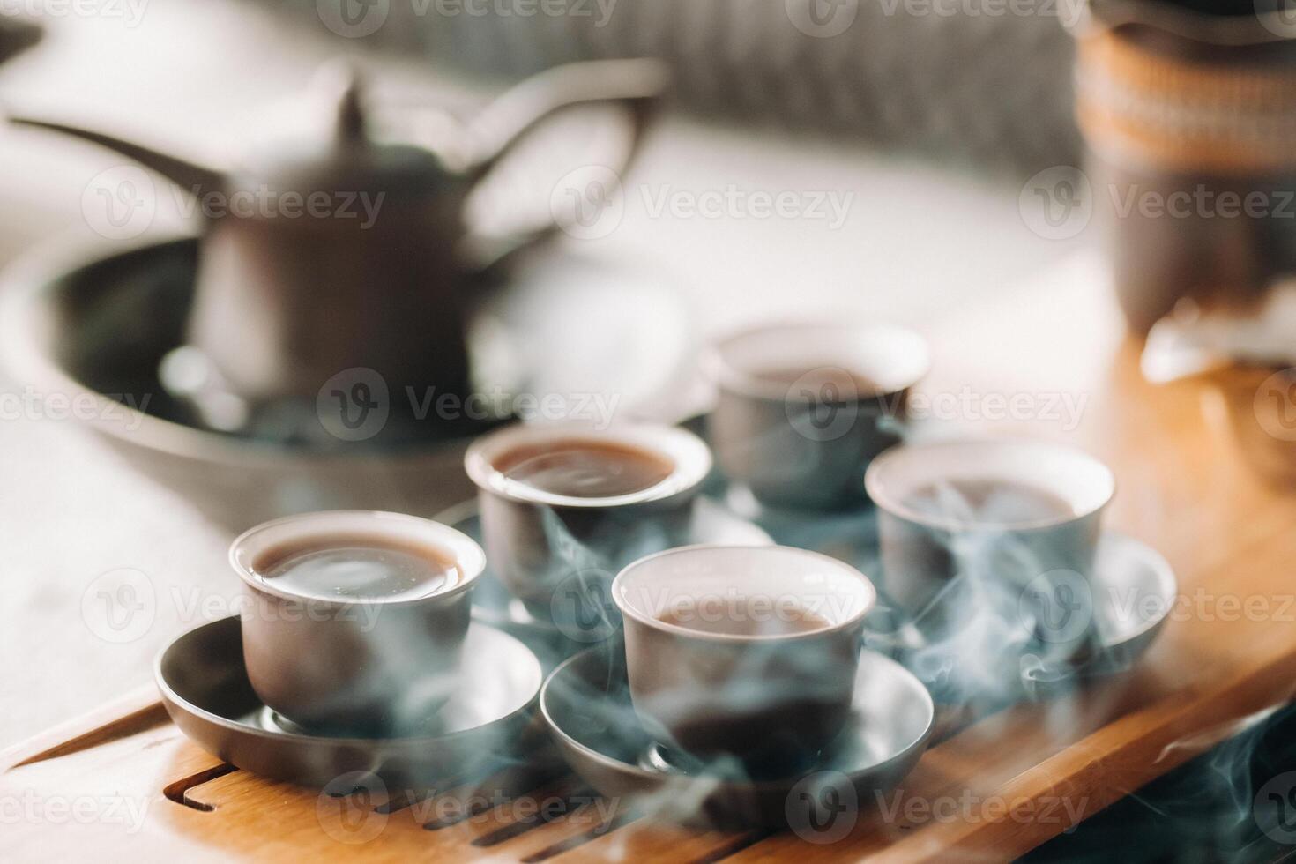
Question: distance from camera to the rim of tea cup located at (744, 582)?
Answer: Looks like 55.3 centimetres.

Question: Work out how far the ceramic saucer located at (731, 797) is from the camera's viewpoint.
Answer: Looks like 50.4 centimetres.

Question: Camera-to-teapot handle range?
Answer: Roughly 70.3 centimetres from the viewpoint.

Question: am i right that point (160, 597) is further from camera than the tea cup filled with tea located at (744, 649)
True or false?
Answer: True.

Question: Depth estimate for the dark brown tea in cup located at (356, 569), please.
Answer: The dark brown tea in cup located at (356, 569) sits about 54.3 centimetres away.

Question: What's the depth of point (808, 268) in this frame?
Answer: Looks like 93.7 centimetres.

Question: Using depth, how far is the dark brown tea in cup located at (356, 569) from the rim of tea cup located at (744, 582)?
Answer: Around 9.7 centimetres.

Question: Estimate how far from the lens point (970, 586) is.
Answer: Estimated at 57.2 centimetres.

